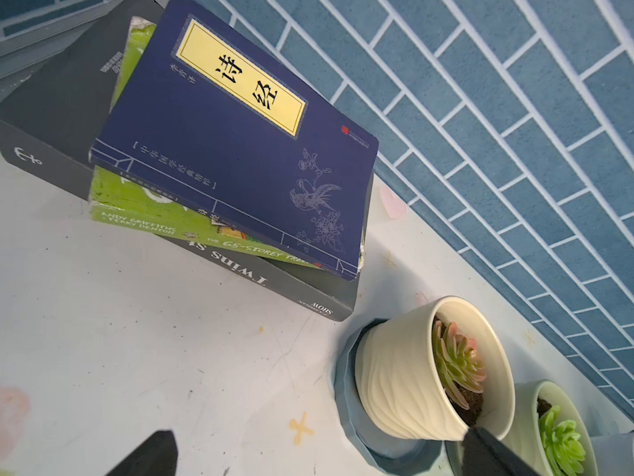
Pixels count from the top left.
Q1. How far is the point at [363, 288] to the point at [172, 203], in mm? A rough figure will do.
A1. roughly 215 mm

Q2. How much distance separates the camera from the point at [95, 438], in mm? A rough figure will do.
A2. roughly 172 mm

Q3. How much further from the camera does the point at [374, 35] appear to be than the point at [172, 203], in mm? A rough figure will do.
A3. roughly 177 mm

